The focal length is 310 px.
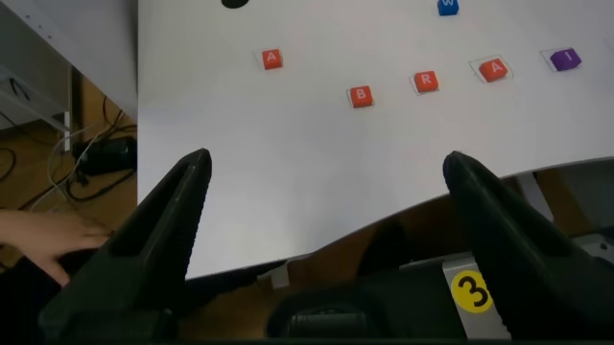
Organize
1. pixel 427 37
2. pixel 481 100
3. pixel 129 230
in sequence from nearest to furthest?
pixel 129 230 → pixel 481 100 → pixel 427 37

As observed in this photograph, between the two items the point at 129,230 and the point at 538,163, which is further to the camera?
the point at 538,163

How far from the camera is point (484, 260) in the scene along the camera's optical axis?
0.096 m

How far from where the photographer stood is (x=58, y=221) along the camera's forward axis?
54.3 centimetres

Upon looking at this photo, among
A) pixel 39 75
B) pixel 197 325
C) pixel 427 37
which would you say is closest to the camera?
pixel 427 37

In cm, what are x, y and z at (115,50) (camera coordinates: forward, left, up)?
(52.0, 31.5, 20.6)

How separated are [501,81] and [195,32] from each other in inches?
21.84

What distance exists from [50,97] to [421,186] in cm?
149.0

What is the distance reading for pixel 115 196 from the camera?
1.281 meters

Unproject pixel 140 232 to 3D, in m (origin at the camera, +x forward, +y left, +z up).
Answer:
(0.085, 0.044, -0.017)

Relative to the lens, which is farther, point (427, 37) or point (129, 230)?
point (427, 37)

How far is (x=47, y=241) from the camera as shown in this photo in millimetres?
525

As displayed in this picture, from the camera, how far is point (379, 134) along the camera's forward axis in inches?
19.20

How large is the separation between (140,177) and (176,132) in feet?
0.301

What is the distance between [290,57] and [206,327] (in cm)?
97.8

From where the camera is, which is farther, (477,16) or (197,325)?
(197,325)

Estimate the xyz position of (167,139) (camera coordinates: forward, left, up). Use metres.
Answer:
(0.512, 0.222, 0.053)

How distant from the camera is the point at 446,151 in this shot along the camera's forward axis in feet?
1.544

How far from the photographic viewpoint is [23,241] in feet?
1.691

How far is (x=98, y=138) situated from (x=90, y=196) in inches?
10.08

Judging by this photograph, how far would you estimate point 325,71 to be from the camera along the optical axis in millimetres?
538

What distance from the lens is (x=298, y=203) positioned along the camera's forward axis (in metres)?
0.457

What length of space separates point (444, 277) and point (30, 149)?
1.733 metres
